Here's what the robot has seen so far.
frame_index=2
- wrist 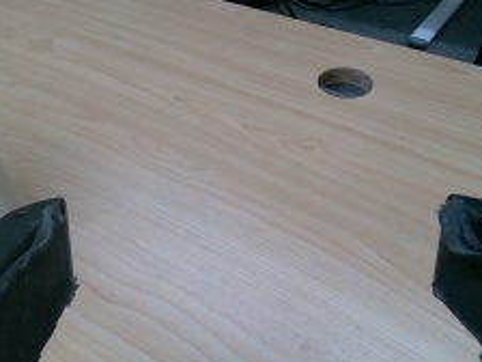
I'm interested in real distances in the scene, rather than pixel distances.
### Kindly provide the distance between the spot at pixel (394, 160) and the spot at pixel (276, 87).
13.1 cm

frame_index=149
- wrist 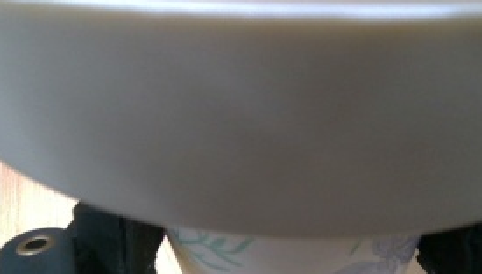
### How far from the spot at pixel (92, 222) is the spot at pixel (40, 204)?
23.0 cm

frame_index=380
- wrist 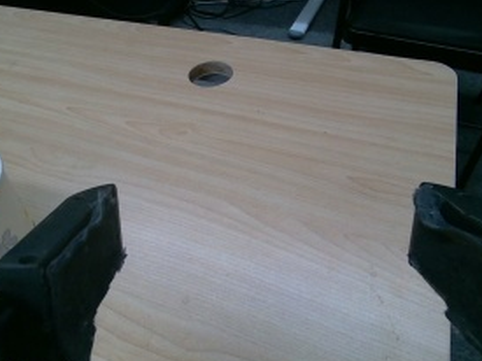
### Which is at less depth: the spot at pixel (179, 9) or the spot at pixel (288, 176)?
The spot at pixel (288, 176)

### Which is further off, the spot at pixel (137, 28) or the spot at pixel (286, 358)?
The spot at pixel (137, 28)

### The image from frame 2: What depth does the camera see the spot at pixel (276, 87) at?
43.6 cm

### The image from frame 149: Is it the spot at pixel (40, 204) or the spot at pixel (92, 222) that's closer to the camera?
The spot at pixel (92, 222)

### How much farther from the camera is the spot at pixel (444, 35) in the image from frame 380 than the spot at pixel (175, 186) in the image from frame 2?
51.7 cm

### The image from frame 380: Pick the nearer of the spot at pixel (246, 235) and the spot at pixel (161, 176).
The spot at pixel (246, 235)

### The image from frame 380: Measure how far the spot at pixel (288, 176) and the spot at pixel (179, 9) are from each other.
179.2 cm

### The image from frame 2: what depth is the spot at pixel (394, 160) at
36.6 cm

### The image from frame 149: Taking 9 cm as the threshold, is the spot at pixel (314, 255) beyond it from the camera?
No

